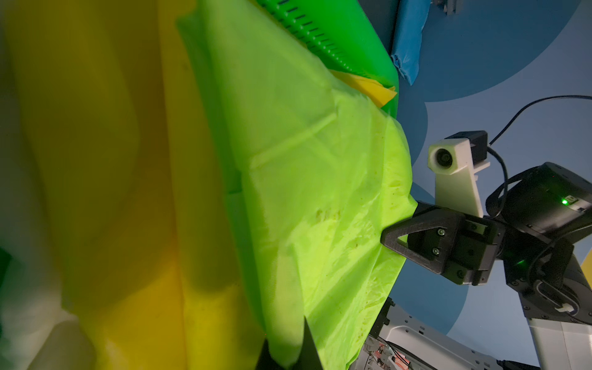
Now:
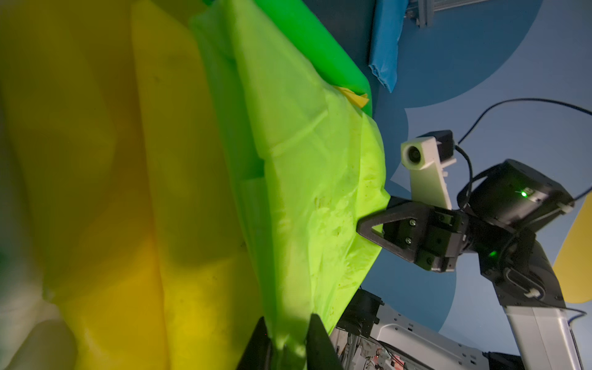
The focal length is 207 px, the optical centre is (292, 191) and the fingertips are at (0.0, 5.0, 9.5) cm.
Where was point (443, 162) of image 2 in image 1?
[476, 167]
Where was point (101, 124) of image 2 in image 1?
[127, 118]
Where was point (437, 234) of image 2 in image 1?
[469, 245]
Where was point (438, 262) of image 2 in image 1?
[470, 276]
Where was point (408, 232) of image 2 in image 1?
[436, 242]
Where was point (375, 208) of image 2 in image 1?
[401, 217]
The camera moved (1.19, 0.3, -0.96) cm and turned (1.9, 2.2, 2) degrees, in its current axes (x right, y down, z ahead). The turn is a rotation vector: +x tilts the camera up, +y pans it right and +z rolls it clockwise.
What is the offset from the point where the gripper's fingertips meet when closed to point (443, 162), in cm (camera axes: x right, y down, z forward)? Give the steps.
In image 1: (476, 167)
Lens distortion: small
Corrected for the turn = (476, 167) rotated by (-1.9, -2.2, -2) degrees = (461, 169)
Disparity in x = 461 − 443 = 18 px
Pixels from centre = 461 − 292 = 169 px
Depth = (focal length × move right − pixels from centre × move ahead) / disparity = (207 × 1.19 − 169 × (-0.96)) / 18 = (246.33 − (-162.24)) / 18 = 408.57 / 18 = 22.7 cm
Right of the camera ≈ 16.6 cm
Down from the camera ≈ -3.0 cm
From the fingertips = (right, down, depth) − fingertips = (16.6, -3.0, 22.7) − (0.0, 5.0, 9.5) = (16.6, -8.0, 13.2) cm
Would the fingertips close on that exact spot? no
